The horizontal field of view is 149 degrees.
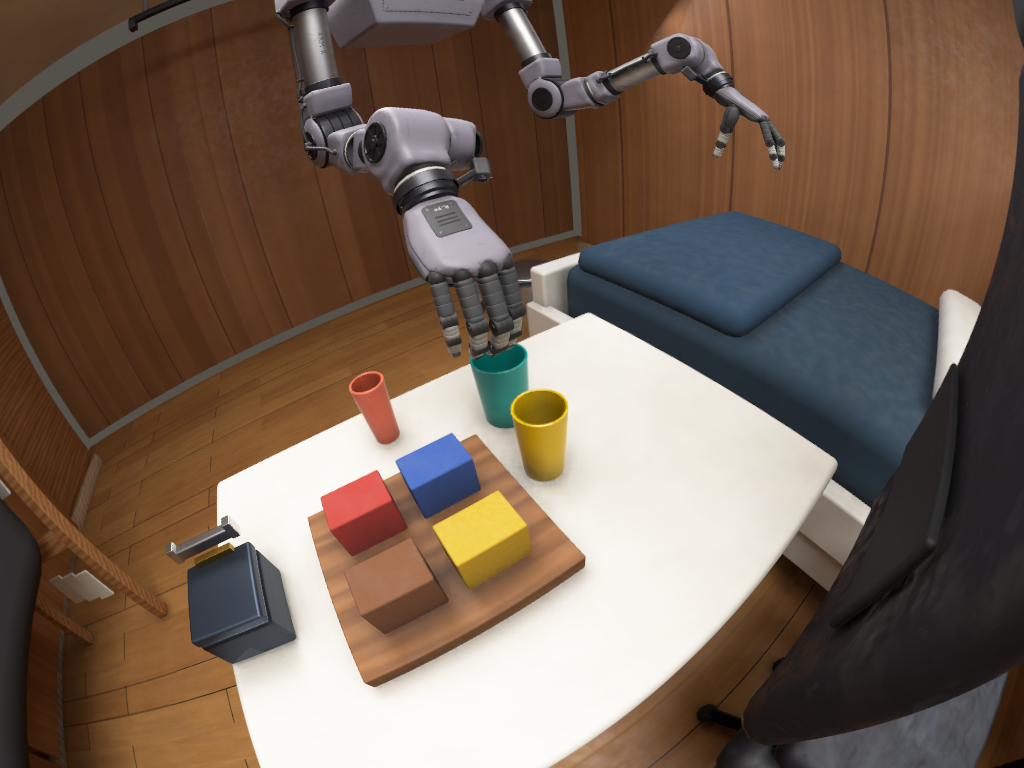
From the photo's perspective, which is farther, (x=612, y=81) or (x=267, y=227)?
(x=267, y=227)

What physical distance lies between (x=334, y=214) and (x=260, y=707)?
3034mm

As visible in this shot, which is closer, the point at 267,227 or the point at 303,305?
the point at 267,227

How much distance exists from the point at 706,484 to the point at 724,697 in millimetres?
867

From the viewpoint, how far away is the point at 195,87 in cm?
144.9

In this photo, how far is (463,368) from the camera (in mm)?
600

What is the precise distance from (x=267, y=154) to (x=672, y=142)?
2.76 m

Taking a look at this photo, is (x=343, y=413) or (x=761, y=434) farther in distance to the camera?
(x=343, y=413)

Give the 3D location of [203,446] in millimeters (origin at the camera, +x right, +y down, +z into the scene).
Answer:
(-1774, 359, 1729)

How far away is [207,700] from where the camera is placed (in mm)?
693

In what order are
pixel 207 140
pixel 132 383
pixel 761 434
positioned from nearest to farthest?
pixel 761 434
pixel 207 140
pixel 132 383

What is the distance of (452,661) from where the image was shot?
265 mm

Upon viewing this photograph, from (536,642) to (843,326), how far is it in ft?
3.86

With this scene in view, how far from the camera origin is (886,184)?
104.2 cm

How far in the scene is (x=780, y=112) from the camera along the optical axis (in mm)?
1334

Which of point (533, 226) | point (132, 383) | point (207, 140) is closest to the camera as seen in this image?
point (207, 140)

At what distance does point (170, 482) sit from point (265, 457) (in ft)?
2.30

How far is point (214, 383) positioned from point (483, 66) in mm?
3292

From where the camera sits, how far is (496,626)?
289 mm

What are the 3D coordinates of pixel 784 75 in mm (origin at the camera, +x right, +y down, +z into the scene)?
(1391, -1574, 1185)

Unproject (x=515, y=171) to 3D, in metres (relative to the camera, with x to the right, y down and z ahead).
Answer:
(0.032, -1.932, 3.181)

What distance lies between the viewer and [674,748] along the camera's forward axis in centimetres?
61.0

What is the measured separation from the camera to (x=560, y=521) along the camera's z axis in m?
0.37
